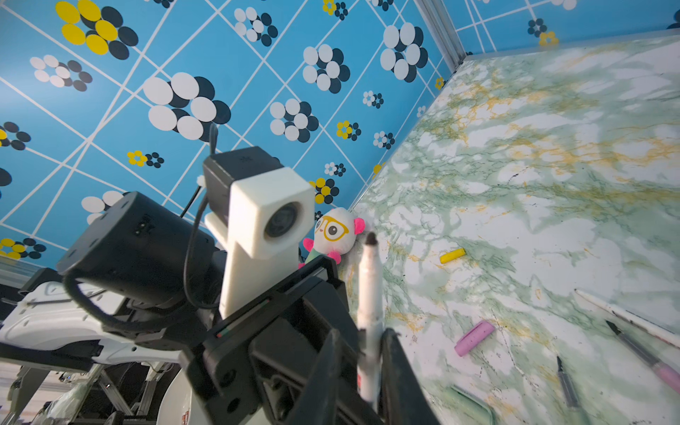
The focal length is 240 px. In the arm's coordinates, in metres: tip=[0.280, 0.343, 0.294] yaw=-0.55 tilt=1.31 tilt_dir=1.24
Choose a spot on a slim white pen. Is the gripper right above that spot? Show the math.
Slim white pen: pixel (369, 315)
Spot straight below the gripper: (522, 414)
Offset right in the image ≈ 0.014 m (as if seen from straight overhead; perspective puts the point's pixel left of the landing spot)
Offset up in the image ≈ 0.004 m
Image right, in the arm's axes = (cos(yaw), sin(yaw)) = (cos(-0.55), sin(-0.55)) = (0.853, -0.523)
Image up, in the arm's axes = (-sin(yaw), cos(yaw)) = (0.523, 0.853)
Move = offset right × image right + offset up × image up = 0.014 × (0.853, -0.523) + 0.004 × (0.523, 0.853) = (0.014, -0.004) m
New position = tip + move = (0.280, 0.343) + (0.014, -0.004) = (0.294, 0.339) m
Distance to move = √(0.014² + (-0.004)²) = 0.015 m
Lined up (within 0.02 m)? 0.015 < 0.02, so yes
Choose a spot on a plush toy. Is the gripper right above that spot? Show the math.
Plush toy: pixel (338, 227)
Spot straight below the gripper: (522, 414)
Offset right in the image ≈ -0.222 m
Offset up in the image ≈ 0.310 m
Image right, in the arm's axes = (cos(yaw), sin(yaw)) = (cos(-0.55), sin(-0.55)) = (0.853, -0.523)
Image up, in the arm's axes = (-sin(yaw), cos(yaw)) = (0.523, 0.853)
Move = offset right × image right + offset up × image up = -0.222 × (0.853, -0.523) + 0.310 × (0.523, 0.853) = (-0.027, 0.381) m
New position = tip + move = (0.280, 0.343) + (-0.027, 0.381) = (0.253, 0.724) m
Distance to move = √((-0.027)² + 0.381²) = 0.382 m
Lined up (within 0.02 m)? 0.382 ≥ 0.02, so no
